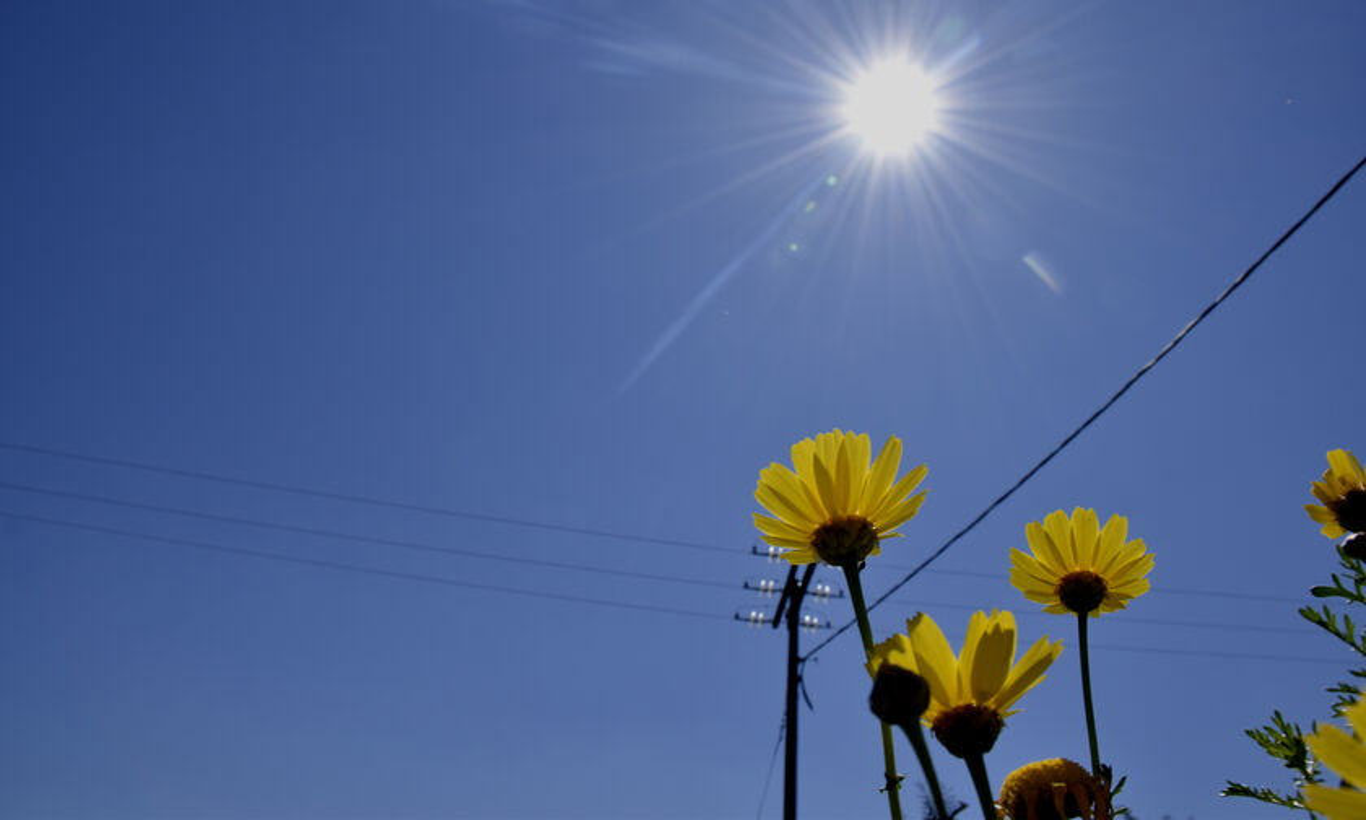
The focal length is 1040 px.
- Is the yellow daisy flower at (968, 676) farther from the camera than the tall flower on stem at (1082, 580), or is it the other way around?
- The tall flower on stem.
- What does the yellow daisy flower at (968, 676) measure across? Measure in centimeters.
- 4.5 centimeters.
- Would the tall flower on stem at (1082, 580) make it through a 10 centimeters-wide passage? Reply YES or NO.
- YES.
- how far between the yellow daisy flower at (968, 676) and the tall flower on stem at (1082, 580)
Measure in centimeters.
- 16.4 centimeters.
